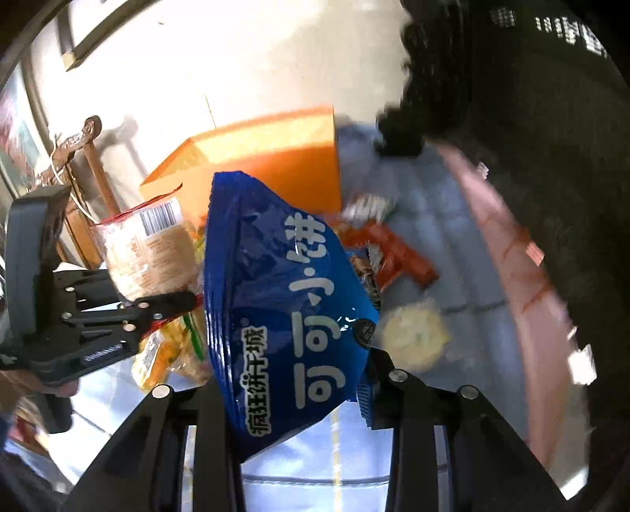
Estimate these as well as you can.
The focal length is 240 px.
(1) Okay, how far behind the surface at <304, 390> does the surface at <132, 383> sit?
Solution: The surface at <132, 383> is 160 mm farther back.
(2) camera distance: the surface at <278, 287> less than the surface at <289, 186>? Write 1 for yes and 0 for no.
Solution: 1
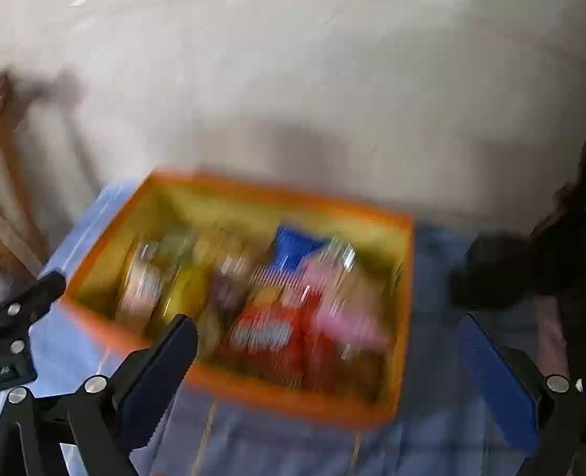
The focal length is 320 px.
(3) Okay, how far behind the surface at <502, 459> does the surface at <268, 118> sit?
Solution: The surface at <268, 118> is 160 mm farther back.
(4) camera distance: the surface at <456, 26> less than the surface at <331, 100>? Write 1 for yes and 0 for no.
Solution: 1
